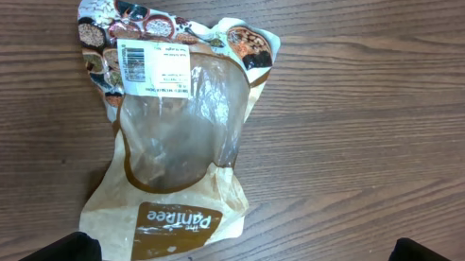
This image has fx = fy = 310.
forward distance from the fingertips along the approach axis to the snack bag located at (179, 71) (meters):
0.148
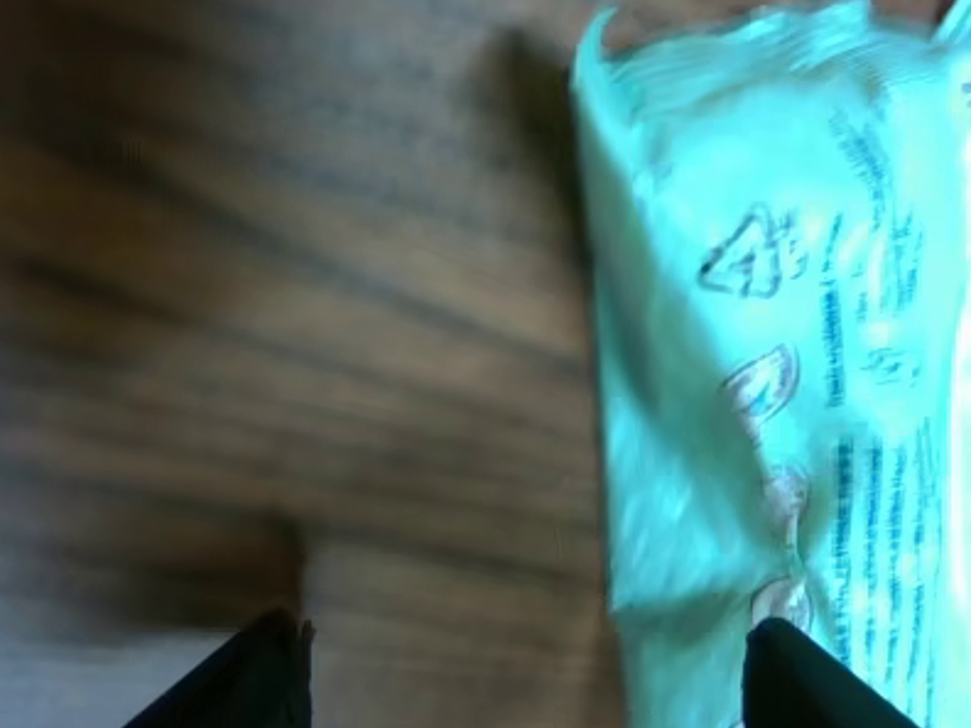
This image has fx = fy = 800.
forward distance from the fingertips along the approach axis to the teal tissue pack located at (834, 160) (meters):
0.020
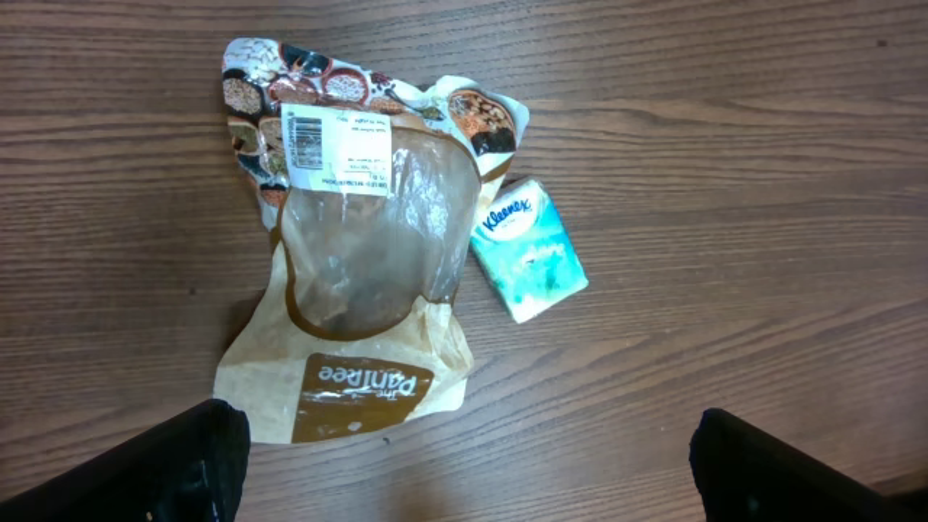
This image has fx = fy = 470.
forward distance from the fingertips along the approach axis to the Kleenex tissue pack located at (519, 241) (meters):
0.180
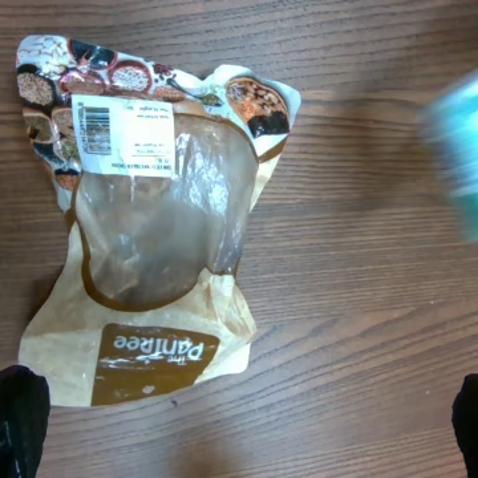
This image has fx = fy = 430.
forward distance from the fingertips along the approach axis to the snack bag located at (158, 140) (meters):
0.148
